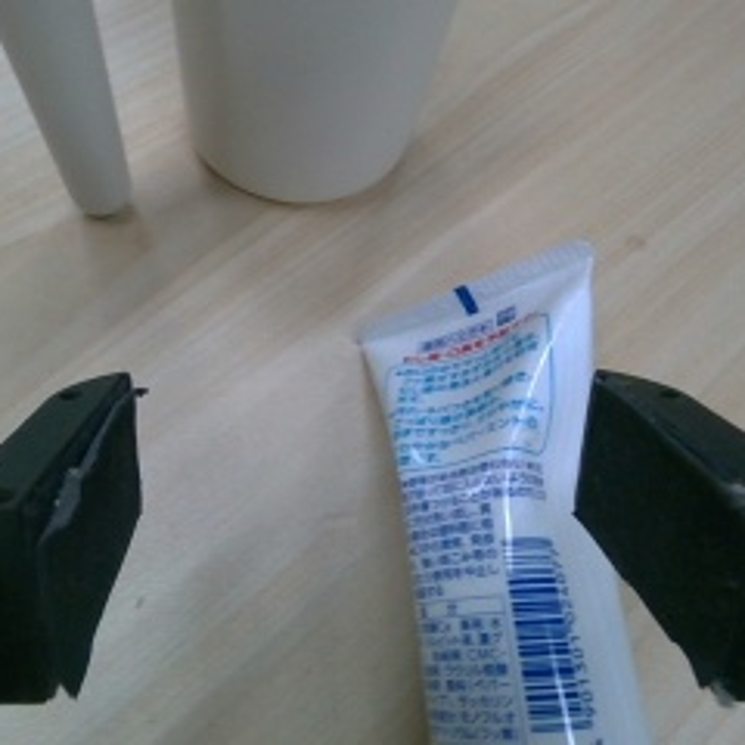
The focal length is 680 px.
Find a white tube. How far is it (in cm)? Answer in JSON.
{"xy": [45, 29], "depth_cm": 13.0}
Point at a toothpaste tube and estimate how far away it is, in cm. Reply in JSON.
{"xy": [479, 355], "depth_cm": 15.6}
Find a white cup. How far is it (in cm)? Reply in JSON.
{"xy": [305, 69], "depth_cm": 15.1}
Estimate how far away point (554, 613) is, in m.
0.118
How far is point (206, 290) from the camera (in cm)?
18.9
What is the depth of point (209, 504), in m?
0.166
